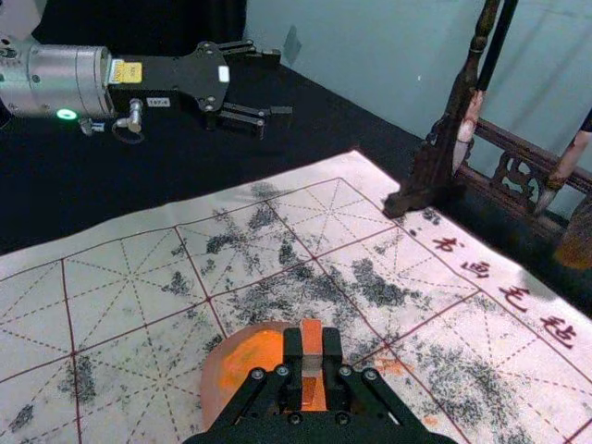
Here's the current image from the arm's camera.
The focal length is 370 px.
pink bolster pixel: not visible
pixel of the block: x=311, y=335
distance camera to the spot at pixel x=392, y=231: 356 mm
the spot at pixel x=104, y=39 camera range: 771 mm
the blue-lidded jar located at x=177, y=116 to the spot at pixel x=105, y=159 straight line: can't see any blue-lidded jar
